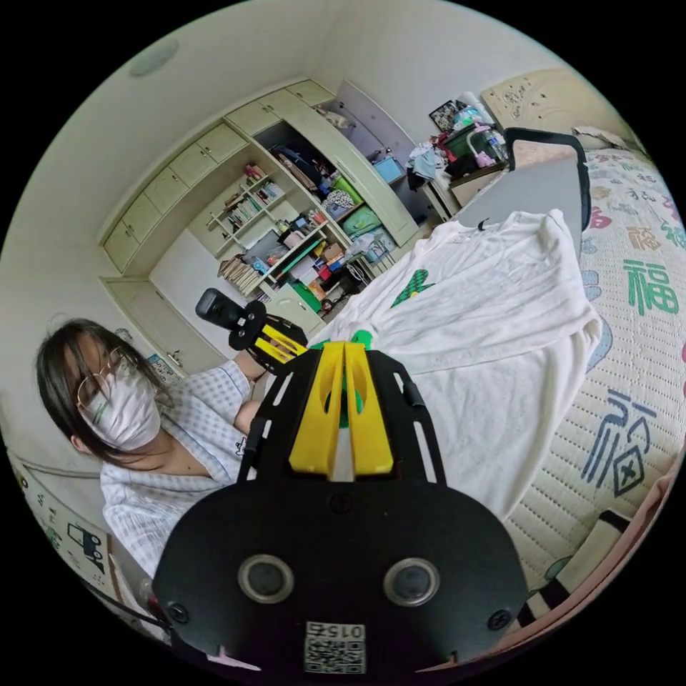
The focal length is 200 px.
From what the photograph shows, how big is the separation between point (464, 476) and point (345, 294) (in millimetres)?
3194

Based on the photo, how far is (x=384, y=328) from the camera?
41.7 cm

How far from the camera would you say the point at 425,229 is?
8.648ft

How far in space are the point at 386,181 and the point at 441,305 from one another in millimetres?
3033

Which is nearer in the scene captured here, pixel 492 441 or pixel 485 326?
pixel 492 441

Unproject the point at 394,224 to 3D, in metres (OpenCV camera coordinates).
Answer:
(0.714, -1.721, 2.467)

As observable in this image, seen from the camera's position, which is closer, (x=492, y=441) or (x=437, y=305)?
(x=492, y=441)

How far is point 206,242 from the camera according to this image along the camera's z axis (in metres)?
2.48

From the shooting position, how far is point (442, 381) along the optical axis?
0.771 ft

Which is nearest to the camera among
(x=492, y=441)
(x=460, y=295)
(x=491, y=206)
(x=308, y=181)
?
(x=492, y=441)

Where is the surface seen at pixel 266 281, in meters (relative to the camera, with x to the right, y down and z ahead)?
(-1.002, -0.879, 2.462)

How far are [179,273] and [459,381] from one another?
3776 millimetres

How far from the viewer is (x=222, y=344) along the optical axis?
300.6 centimetres

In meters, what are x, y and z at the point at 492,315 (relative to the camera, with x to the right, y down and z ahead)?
(0.210, -0.046, 0.235)

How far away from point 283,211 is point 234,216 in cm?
75.0

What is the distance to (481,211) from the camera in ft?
1.79

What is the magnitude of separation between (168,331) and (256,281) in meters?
1.44

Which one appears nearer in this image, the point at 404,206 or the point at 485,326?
the point at 485,326

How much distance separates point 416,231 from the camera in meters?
2.60

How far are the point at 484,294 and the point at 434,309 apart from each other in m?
0.09

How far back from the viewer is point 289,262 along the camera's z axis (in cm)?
250.8

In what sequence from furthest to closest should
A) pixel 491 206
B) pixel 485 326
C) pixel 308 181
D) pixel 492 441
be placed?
pixel 308 181
pixel 491 206
pixel 485 326
pixel 492 441

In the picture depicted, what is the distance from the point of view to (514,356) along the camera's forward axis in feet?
0.59
